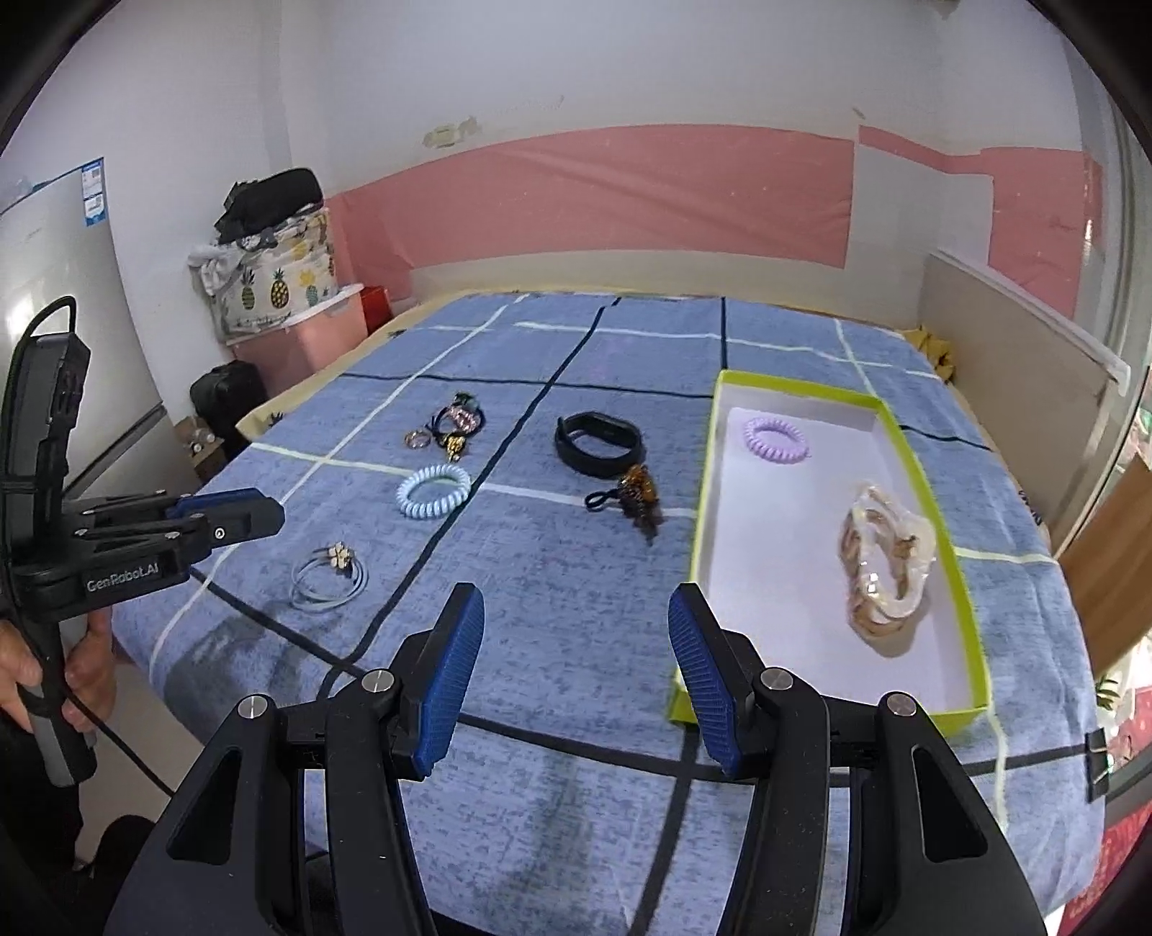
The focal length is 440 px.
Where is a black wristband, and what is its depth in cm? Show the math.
Position in the image: (613, 430)
Opposite edges: (554, 436), (644, 454)
Span in pixels = √((644 − 554)² + (454 − 436)²) = 92 px
Physical span ≈ 6.5 cm
Distance = focal length × physical span / span in pixels = 440 × 6.5 / 92 = 31.1 cm
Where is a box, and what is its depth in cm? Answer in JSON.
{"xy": [770, 573], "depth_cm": 21.9}
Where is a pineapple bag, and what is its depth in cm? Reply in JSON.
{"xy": [278, 281], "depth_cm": 109.9}
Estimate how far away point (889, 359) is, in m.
0.437
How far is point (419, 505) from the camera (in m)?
0.275
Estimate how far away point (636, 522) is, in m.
0.263
